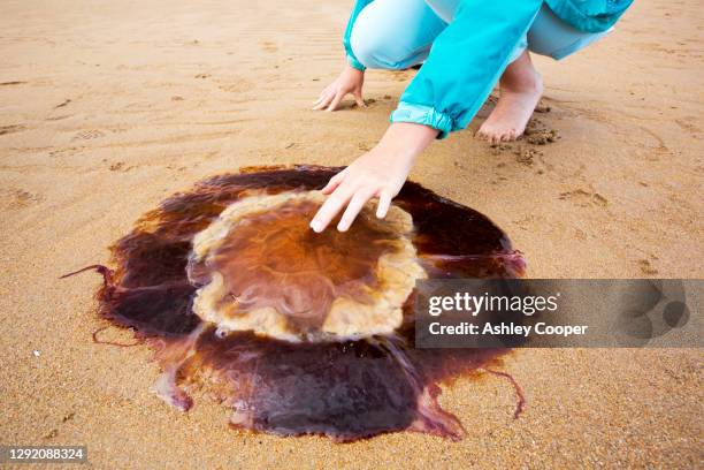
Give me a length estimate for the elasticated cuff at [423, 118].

3.2 inches

